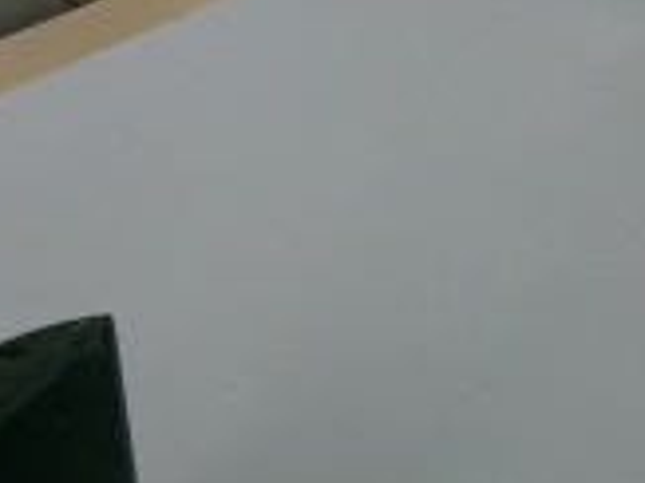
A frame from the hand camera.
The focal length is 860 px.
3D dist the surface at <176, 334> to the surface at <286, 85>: 0.145 metres
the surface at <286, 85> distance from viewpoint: 0.376 metres
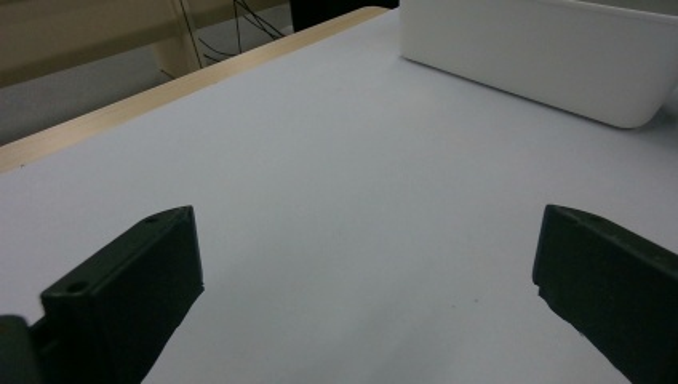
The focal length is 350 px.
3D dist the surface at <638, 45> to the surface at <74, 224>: 0.443 metres
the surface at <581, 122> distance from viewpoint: 0.323 metres
